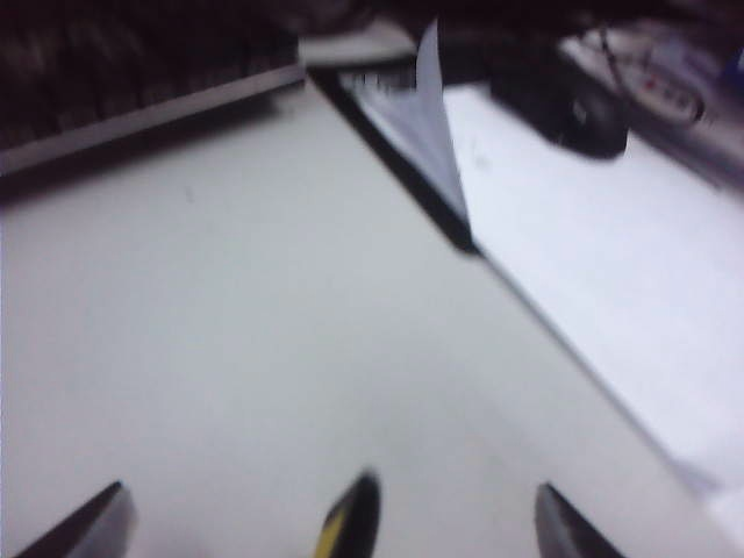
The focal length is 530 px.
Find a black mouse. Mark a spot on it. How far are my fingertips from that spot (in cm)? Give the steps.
Where the fingertips would meet: pixel (330, 491), depth ≈ 9.5 cm
Black mouse: pixel (577, 115), depth ≈ 36.3 cm
Forward = object depth - fingertip depth = 36.3 - 9.5 = 26.8 cm
Right of the fingertips ≈ 14.3 cm
Down from the fingertips ≈ -15.1 cm
Distance = sqrt(forward^2 + right^2 + down^2) = sqrt(26.8^2 + 14.3^2 + (-15.1)^2) = 33.9 cm
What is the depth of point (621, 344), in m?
0.242
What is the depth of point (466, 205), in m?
0.278
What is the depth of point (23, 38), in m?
0.227
